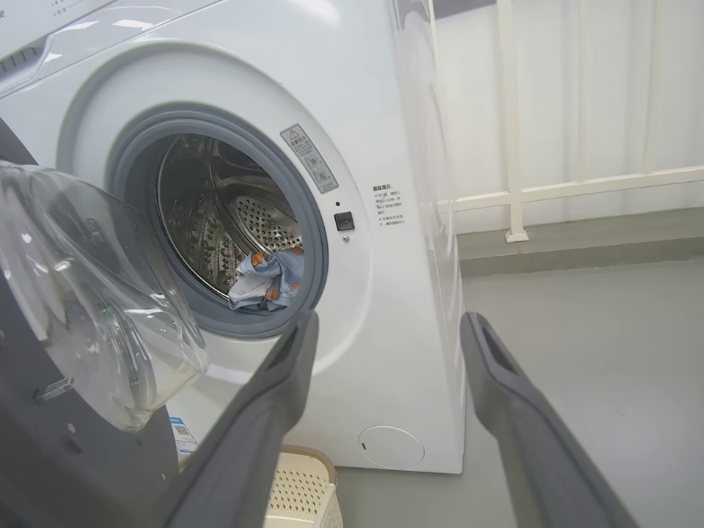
Query: Estimate the distance that separates pixel <182, 237> and the white railing near <642, 180>. I need it in centimeters. A rough figure will do. Just the number.
Result: 114
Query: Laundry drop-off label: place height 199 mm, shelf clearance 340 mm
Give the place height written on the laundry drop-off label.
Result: The place height is 199 mm.
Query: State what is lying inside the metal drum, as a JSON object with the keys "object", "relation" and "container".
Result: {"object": "clothes", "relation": "in", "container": "washing machine drum"}
Query: Need depth of pixel <442, 20> from the camera. I need it in centimeters. A rough figure will do. Just the number.
Result: 92
Query: Tell me how far into the scene pixel <640, 154> sits, measured from the camera. I need it in centimeters. A rough figure will do. Just the number.
Result: 93
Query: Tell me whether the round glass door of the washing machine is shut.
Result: No, it's open.
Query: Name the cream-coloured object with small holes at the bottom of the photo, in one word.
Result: Basket
Query: closer to camera: the white railing near <642, 180> or pixel <672, 351>?
Result: pixel <672, 351>
